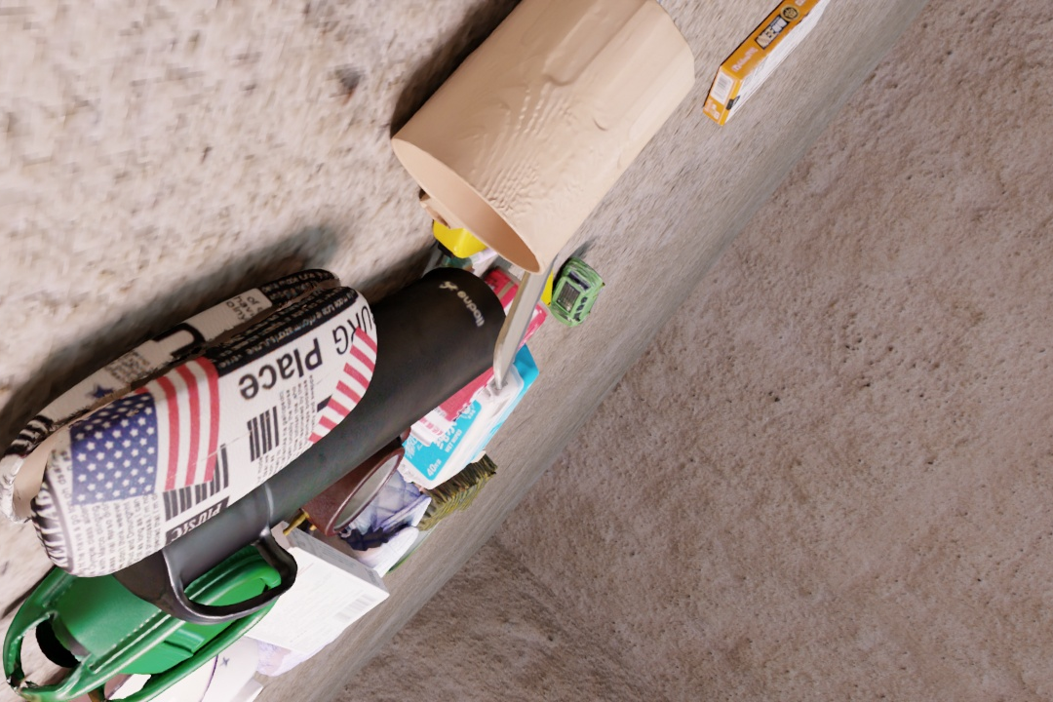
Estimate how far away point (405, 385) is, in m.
0.41
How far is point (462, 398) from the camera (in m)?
0.62
